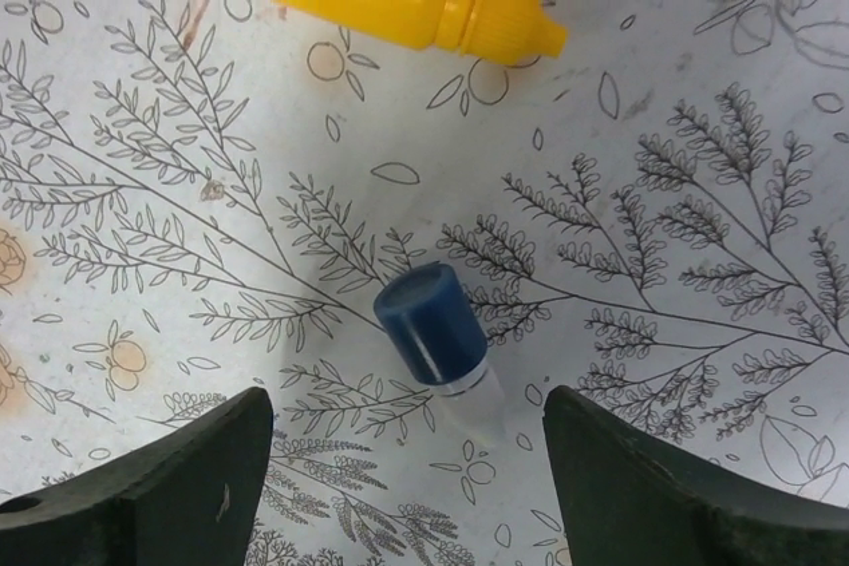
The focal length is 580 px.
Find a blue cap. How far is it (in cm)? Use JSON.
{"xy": [422, 308], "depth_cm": 13.1}
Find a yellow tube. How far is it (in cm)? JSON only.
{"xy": [497, 30], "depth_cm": 11.2}
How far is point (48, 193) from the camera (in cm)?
14.7
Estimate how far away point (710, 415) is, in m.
0.156
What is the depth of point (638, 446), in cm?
10.0
